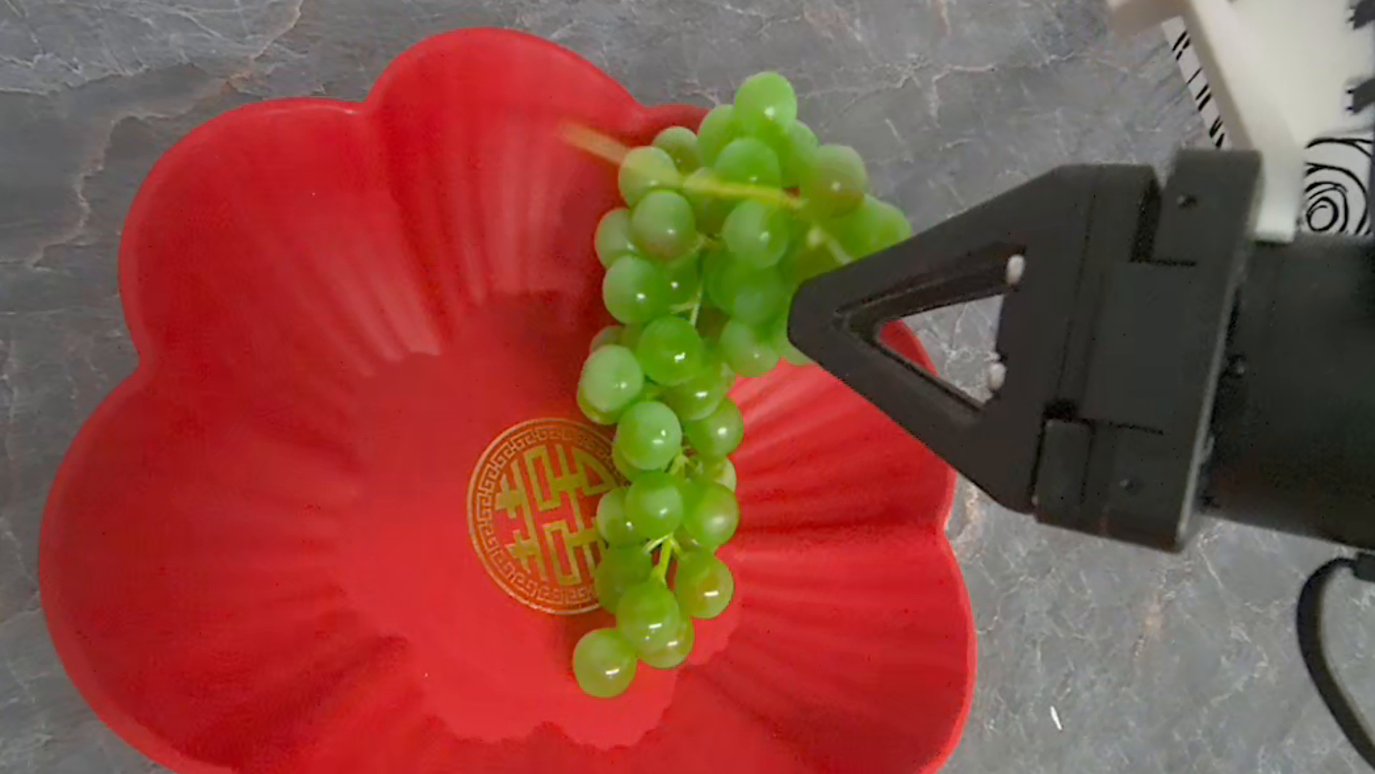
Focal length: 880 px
How much jaw opening does the gold emblem require in centimeters? Roughly is fine. Don't use digits.
=> four centimetres
Determine the length of the gold emblem. In centimeters, please. Roughly is fine. Don't use digits.
=> six centimetres
